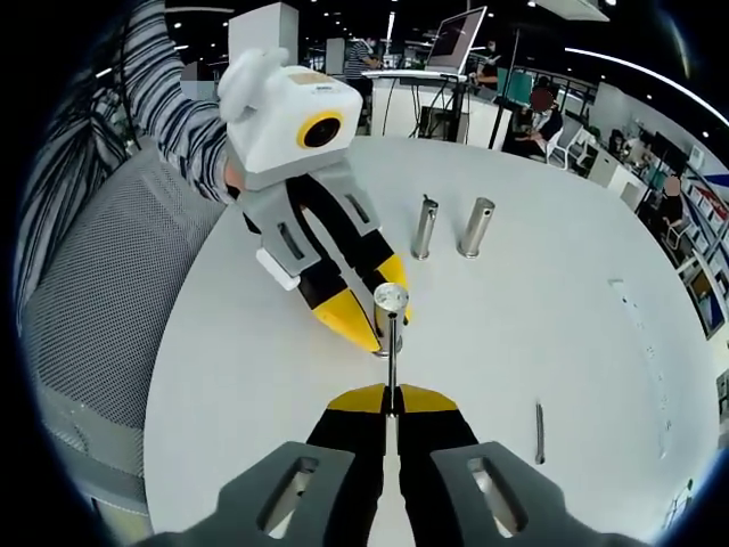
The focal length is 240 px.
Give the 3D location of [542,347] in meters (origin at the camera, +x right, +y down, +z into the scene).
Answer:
(0.152, 0.064, 0.180)

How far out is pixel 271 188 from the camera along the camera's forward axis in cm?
13.2

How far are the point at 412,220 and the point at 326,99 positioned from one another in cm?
20.4

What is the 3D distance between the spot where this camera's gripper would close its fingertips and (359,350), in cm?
5.6

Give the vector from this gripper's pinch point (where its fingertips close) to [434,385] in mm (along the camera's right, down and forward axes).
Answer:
(36, 17, 36)

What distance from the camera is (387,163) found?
38.9 centimetres

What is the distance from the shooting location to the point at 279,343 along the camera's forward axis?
6.93 inches

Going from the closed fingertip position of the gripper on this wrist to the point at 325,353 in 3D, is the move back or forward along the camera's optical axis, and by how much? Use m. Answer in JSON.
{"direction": "forward", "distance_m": 0.048}

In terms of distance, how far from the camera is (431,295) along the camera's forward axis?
8.41 inches

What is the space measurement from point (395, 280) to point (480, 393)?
0.108 meters

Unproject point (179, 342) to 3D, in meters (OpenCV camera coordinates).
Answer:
(-0.190, 0.060, 0.162)

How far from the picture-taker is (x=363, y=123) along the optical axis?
2.940 meters

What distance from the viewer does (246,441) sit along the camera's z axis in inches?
4.82

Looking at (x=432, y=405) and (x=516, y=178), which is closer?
(x=432, y=405)

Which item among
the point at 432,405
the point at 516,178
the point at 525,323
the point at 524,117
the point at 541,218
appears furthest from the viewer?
the point at 524,117

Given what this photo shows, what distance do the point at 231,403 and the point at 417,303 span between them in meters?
0.177

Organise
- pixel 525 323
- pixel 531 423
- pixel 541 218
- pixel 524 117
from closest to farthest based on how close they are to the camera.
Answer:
pixel 531 423 → pixel 525 323 → pixel 541 218 → pixel 524 117

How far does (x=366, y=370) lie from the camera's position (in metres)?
0.168

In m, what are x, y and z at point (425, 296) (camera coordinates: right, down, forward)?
(0.041, 0.016, 0.213)

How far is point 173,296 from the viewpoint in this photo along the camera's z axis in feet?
0.681

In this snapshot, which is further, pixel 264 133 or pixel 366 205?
pixel 366 205

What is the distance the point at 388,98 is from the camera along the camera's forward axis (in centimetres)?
146.2

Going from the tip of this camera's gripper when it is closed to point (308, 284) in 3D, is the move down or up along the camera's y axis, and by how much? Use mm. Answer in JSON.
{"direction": "up", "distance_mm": 59}

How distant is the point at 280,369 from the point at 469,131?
6.779 feet

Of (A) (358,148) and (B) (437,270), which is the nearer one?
(B) (437,270)

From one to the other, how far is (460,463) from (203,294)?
256mm

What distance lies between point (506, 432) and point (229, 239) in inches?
13.53
